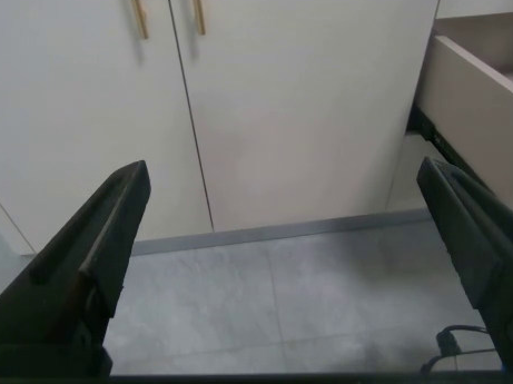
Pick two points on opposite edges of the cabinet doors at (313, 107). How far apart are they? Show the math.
Real span ≈ 40.4 cm
Opposite edges: (190, 107), (408, 107)
Apparent span = 408 - 190 = 218 px
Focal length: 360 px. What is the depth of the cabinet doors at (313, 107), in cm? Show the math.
Depth = focal length · real span / apparent span = 360 · 40.4 / 218 = 66.7 cm
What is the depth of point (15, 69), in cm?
53.5
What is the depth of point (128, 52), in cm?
54.1
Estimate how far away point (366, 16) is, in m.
0.55
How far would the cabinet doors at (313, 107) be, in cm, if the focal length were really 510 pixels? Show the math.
Depth = focal length · real span / apparent span = 510 · 40.4 / 218 = 94.5 cm
